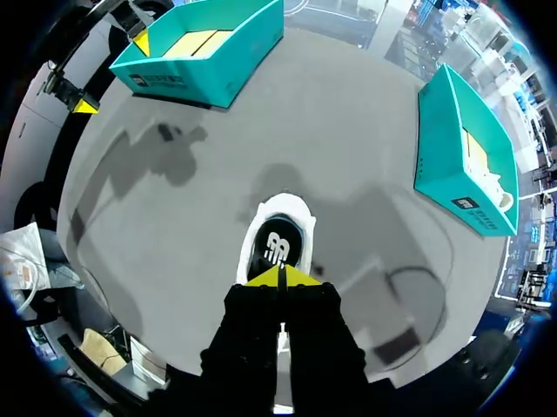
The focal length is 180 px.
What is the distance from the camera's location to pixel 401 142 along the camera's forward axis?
0.320 metres

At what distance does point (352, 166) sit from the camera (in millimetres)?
312

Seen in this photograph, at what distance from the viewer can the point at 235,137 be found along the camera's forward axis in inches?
12.61

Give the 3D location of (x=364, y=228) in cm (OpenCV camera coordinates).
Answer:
(14.3, 5.0, 29.8)

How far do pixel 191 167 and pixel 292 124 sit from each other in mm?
207

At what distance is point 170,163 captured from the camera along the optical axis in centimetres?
31.5

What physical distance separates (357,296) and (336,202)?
0.584 feet

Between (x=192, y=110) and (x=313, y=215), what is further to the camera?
(x=192, y=110)

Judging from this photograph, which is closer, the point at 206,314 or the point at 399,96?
the point at 206,314

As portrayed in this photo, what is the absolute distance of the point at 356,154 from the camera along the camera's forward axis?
315mm

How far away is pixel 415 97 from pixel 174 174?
1.980ft

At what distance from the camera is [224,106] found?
0.321m

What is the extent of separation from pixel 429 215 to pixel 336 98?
31.8cm

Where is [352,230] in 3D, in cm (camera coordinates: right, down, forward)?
(12.1, 5.2, 29.8)

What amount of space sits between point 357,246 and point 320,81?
347 mm

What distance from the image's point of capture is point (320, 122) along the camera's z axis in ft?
1.061

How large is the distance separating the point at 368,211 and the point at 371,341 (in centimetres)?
28.1

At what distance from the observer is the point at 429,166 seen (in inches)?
10.40

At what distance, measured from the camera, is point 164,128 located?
12.84 inches

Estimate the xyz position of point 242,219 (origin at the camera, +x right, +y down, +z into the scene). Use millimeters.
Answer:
(-67, 31, 301)
